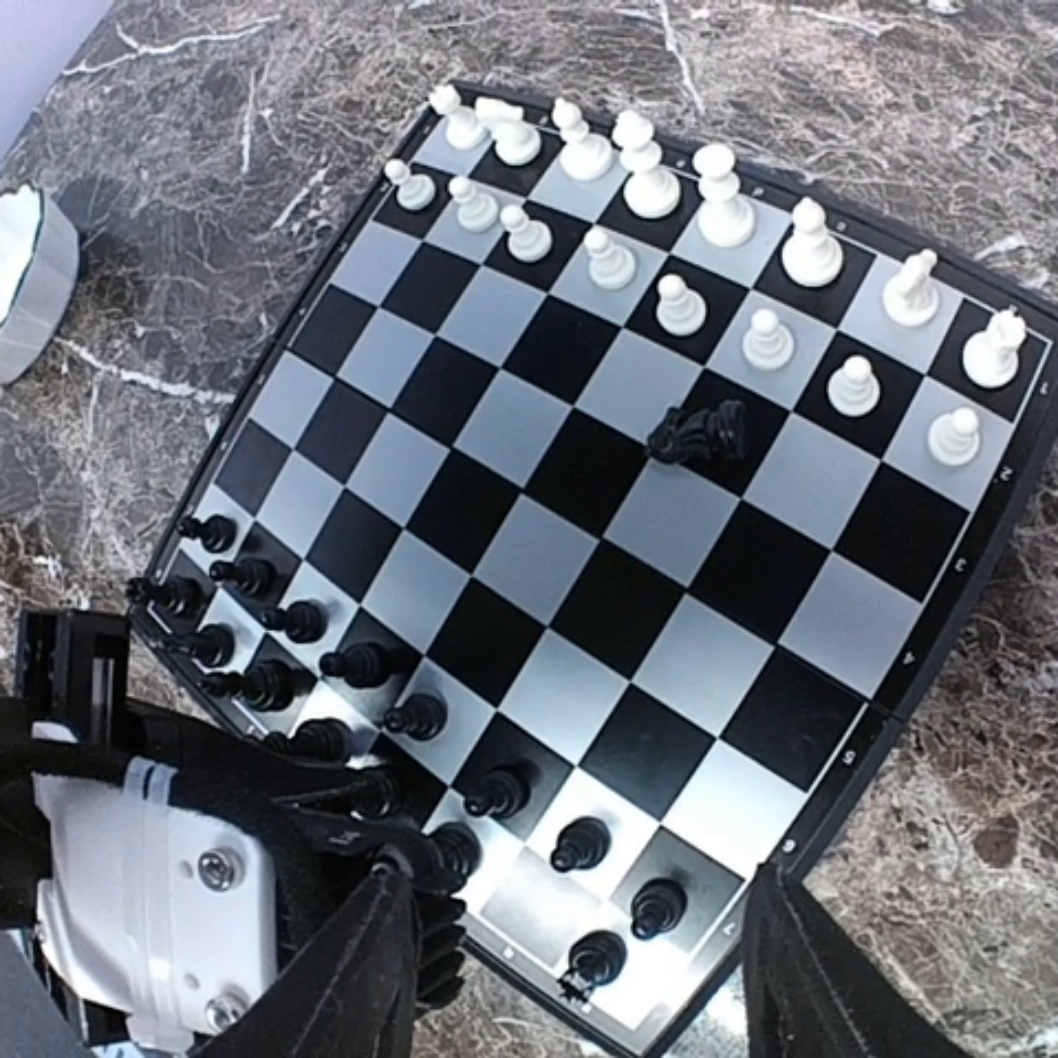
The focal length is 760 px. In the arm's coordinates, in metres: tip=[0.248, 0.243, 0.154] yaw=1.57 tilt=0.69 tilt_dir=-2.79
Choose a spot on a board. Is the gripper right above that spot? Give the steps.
Board: pixel (702, 644)
Going straight down, the gripper lands at: (700, 785)
Error right in the image ~ 0.001 m
Error up in the image ~ 0.043 m
Image right, in the arm's axes = (cos(yaw), sin(yaw)) = (cos(1.57), sin(1.57)) = (0.001, 1.000)
Image up, in the arm's axes = (-sin(yaw), cos(yaw)) = (-1.000, 0.001)
Move = error right * image right + error up * image up = 0.001 * (0.001, 1.000) + 0.043 * (-1.000, 0.001) = (-0.043, 0.001) m
Goal = tip + move = (0.248, 0.243) + (-0.043, 0.001) = (0.205, 0.244) m
Distance to move = sqrt((-0.043)**2 + 0.001**2) = 0.043 m
Lined up (within 0.02 m)? 0.043 >= 0.02, so no
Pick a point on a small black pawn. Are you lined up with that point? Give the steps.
Small black pawn: pixel (300, 622)
Going straight down, the gripper lands at: (700, 785)
Error right in the image ~ -0.139 m
Error up in the image ~ 0.051 m
Image right, in the arm's axes = (cos(yaw), sin(yaw)) = (cos(1.57), sin(1.57)) = (0.001, 1.000)
Image up, in the arm's axes = (-sin(yaw), cos(yaw)) = (-1.000, 0.001)
Move = error right * image right + error up * image up = -0.139 * (0.001, 1.000) + 0.051 * (-1.000, 0.001) = (-0.051, -0.139) m
Goal = tip + move = (0.248, 0.243) + (-0.051, -0.139) = (0.197, 0.104) m
Distance to move = sqrt((-0.051)**2 + (-0.139)**2) = 0.148 m
Lined up (within 0.02 m)? 0.148 >= 0.02, so no
